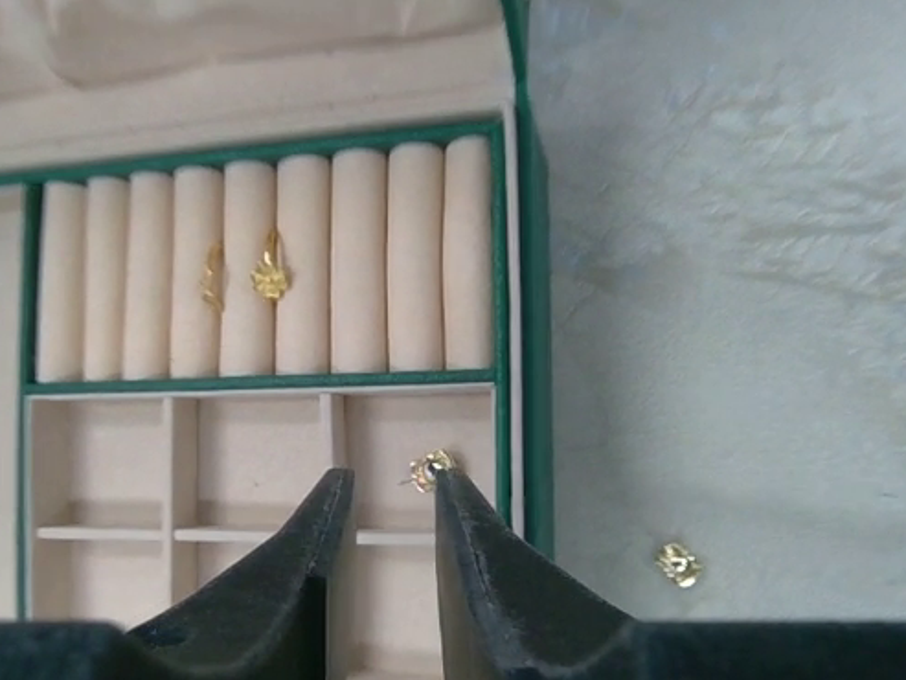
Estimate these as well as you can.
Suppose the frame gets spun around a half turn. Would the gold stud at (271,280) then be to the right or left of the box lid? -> Left.
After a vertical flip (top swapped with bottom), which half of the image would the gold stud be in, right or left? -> Left.
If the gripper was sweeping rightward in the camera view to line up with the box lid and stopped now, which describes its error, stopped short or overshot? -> Overshot.
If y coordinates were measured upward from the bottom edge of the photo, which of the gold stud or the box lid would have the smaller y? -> The gold stud.
